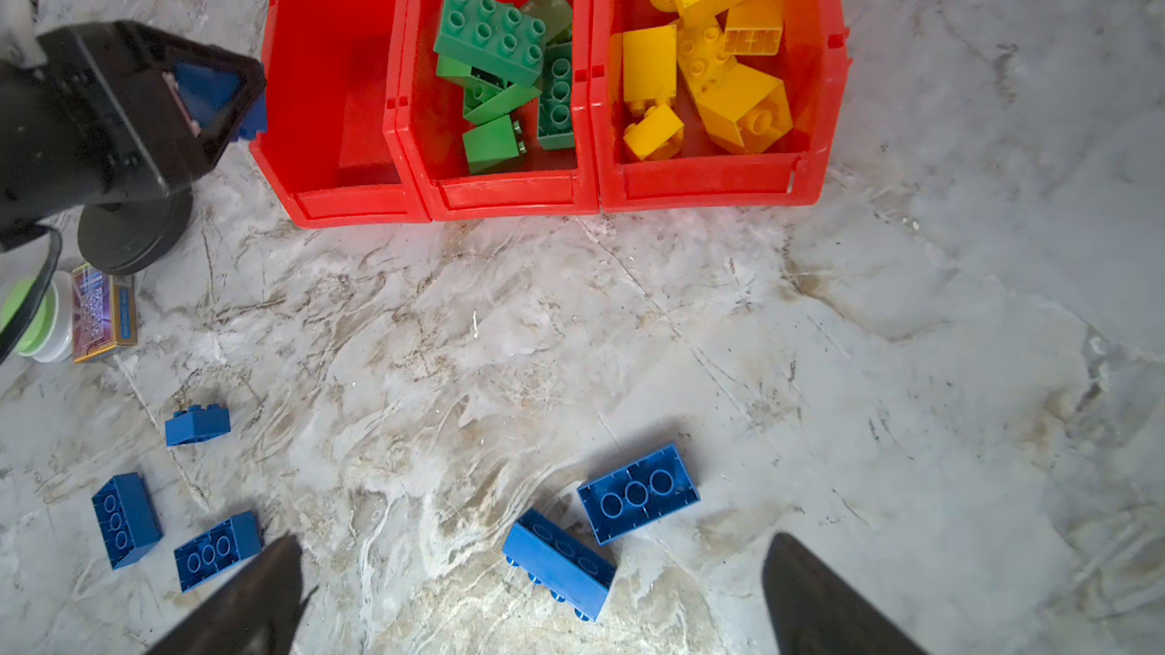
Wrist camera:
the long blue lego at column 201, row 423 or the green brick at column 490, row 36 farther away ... The long blue lego.
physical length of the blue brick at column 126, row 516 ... 2.7 inches.
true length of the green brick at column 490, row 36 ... 2.4 inches.
